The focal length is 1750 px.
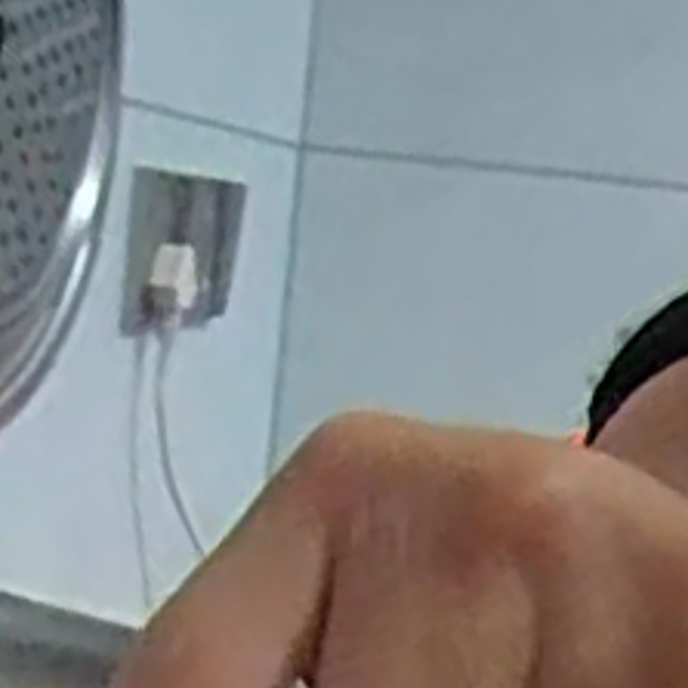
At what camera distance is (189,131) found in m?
0.85

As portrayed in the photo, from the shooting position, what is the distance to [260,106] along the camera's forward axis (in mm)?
943

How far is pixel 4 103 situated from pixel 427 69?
448mm

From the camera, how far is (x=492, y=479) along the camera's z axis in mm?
140

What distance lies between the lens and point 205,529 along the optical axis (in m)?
1.06

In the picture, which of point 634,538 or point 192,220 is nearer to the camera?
point 634,538

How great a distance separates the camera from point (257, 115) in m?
0.94

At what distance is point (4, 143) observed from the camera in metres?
0.65

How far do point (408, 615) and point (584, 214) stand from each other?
1005 millimetres

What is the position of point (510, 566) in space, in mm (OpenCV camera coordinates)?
(13, 17, 135)

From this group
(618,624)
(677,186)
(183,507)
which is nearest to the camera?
(618,624)

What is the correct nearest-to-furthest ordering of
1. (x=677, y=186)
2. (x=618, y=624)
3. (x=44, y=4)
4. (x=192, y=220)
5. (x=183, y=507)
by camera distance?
(x=618, y=624), (x=44, y=4), (x=192, y=220), (x=183, y=507), (x=677, y=186)

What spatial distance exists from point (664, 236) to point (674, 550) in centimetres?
106.4

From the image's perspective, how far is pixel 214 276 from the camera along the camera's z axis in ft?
3.03

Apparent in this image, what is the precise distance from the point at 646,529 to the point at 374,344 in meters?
0.93

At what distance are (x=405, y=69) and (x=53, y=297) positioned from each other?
1.258ft

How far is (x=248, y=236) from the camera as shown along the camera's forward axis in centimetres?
95.0

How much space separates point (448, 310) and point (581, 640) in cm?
96.0

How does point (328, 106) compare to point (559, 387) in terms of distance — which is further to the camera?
point (559, 387)

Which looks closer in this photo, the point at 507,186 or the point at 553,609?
the point at 553,609

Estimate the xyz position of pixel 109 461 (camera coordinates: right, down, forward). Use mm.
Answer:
(-121, 61, 910)

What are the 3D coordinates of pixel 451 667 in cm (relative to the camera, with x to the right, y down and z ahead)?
(0.8, 2.5, 13.2)

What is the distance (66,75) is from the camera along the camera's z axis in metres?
0.69
